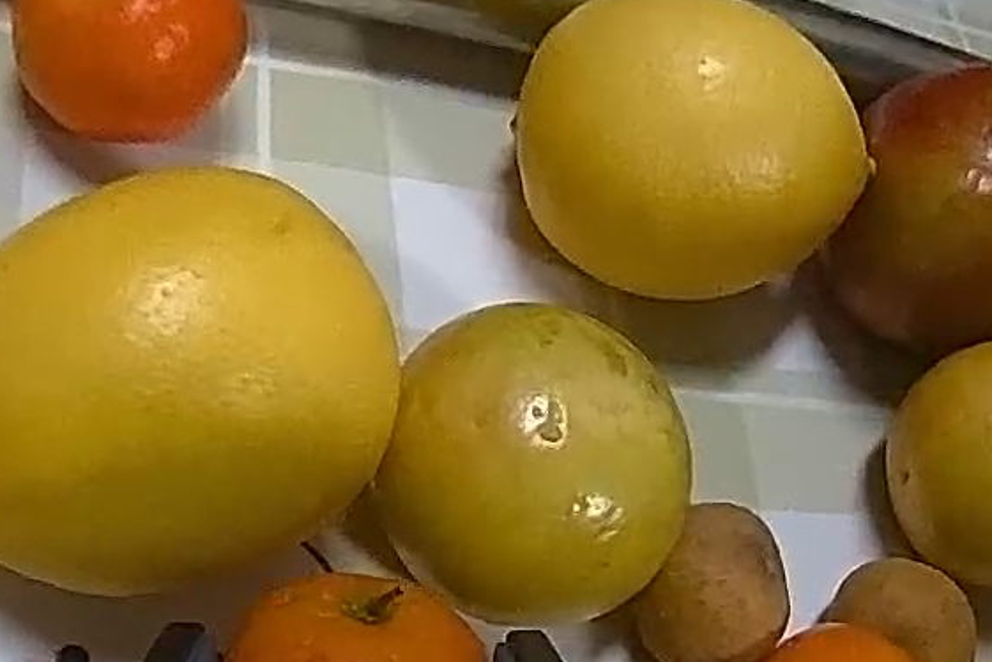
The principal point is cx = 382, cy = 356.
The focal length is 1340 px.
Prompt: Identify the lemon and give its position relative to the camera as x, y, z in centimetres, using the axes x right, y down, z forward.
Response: (5.4, -3.6, 21.8)

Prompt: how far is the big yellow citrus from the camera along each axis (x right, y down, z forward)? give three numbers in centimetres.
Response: (-2.4, 0.3, 15.8)

